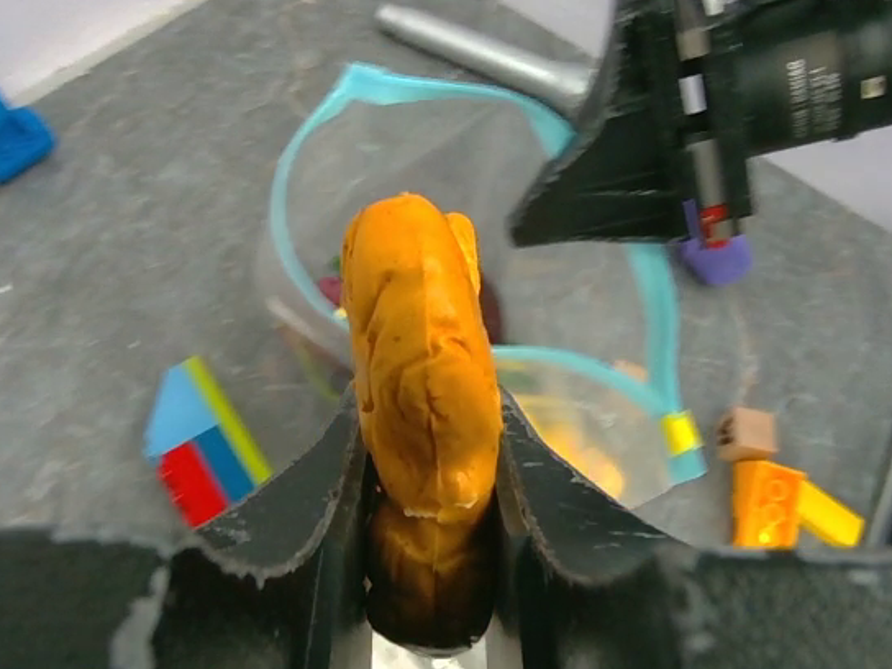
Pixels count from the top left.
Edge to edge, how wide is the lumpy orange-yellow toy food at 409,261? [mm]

roughly 19 millimetres

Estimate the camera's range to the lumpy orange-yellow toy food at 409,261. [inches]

Estimated at 3.7 inches.

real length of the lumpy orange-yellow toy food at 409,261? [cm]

Somewhere around 6.4 centimetres.

